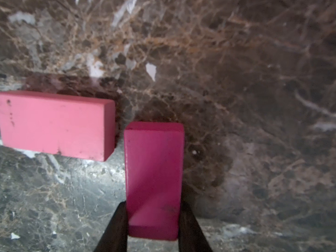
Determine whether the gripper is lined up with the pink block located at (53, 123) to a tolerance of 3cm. No
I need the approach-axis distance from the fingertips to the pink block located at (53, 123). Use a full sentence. Moving straight along its axis, the tool tip reaches the level of the pink block located at (53, 123) after 0.7cm.
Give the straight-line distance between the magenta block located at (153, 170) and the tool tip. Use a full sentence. Measured at the fingertips, my distance to the magenta block located at (153, 170) is 3.4cm.
